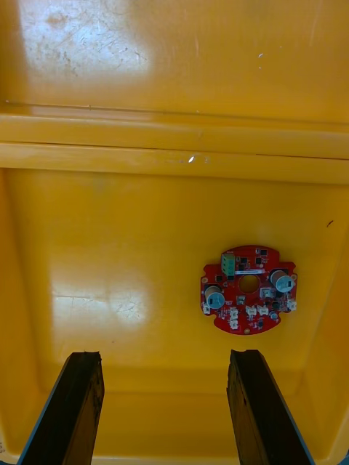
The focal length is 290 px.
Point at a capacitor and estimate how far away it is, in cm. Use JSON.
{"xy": [281, 281], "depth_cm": 25.0}
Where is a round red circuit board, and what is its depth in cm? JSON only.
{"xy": [243, 291], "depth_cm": 27.2}
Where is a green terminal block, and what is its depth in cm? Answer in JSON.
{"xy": [228, 262], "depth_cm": 25.3}
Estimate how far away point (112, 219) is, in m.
0.250
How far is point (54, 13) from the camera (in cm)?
19.4
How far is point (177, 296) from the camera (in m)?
0.279
